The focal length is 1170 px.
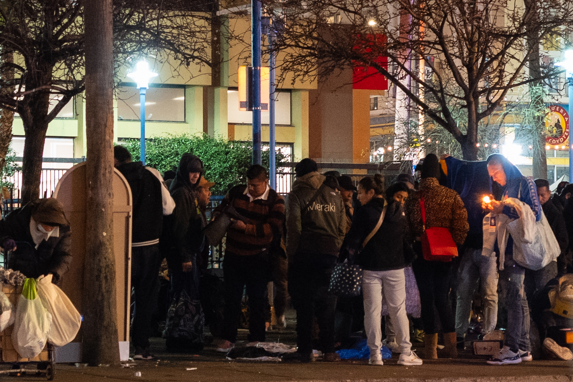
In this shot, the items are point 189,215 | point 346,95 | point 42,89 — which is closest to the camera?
point 189,215

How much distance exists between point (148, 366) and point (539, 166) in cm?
1688

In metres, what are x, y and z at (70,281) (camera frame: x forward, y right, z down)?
(11.55, -2.12, 0.89)

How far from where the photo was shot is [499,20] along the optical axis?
43.7 metres

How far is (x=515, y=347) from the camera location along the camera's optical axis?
12.1 metres

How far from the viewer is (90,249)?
11294 mm

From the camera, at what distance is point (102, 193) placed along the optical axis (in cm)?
1132

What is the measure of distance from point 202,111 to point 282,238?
34.0 metres

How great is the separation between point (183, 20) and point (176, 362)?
10145 mm

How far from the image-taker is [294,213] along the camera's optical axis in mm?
12739

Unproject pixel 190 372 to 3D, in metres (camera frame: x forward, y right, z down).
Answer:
(11.06, -0.91, 1.71)

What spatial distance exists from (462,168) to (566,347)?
7.97 ft

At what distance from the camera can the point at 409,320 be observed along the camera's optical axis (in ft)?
45.6

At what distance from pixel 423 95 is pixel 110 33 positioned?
644 inches

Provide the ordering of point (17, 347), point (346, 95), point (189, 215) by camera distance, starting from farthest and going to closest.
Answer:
point (346, 95) > point (189, 215) > point (17, 347)

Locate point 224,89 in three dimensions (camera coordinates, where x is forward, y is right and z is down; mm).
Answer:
(47577, -2506, -4086)

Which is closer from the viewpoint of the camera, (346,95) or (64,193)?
(64,193)

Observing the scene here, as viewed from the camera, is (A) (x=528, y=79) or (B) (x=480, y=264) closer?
(B) (x=480, y=264)

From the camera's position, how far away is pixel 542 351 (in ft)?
40.8

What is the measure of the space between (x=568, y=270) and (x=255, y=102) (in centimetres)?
723

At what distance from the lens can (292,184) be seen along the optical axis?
2105 centimetres

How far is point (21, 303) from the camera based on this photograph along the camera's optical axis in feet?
33.6

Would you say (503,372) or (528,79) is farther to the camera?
(528,79)
